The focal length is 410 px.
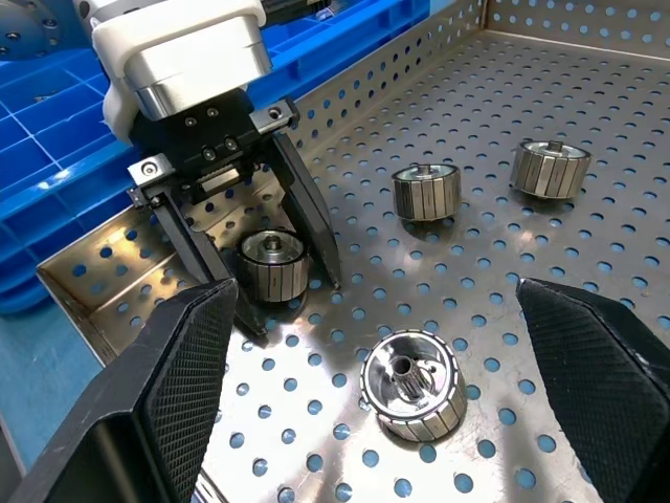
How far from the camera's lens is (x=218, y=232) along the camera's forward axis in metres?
0.243

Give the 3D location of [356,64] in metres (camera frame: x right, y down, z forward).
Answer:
(0.019, -0.131, 0.281)

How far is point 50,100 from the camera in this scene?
1.076ft

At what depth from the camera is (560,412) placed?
0.273 feet

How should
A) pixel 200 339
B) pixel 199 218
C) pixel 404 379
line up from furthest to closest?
pixel 199 218 > pixel 404 379 > pixel 200 339

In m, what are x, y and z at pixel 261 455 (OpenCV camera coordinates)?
(-0.027, 0.079, 0.160)

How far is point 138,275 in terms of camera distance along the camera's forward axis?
8.87 inches

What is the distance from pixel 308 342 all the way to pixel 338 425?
0.040m

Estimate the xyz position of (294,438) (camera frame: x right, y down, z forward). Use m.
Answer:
(-0.014, 0.074, 0.163)

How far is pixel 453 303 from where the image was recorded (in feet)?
0.629

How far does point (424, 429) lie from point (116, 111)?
17.4 cm

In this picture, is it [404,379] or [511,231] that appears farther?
[511,231]

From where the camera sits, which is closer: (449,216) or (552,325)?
(552,325)

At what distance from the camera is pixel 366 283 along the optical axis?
20.5 centimetres

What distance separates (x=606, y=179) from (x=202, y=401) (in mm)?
241

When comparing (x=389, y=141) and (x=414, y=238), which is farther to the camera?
(x=389, y=141)

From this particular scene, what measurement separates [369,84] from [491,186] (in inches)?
4.88

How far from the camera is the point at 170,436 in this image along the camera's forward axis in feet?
0.203

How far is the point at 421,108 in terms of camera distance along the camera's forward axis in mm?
301

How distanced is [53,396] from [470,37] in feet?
1.340

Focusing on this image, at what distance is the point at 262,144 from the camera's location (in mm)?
191

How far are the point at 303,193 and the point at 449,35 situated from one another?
9.67 inches

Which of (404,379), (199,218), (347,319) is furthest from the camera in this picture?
(199,218)
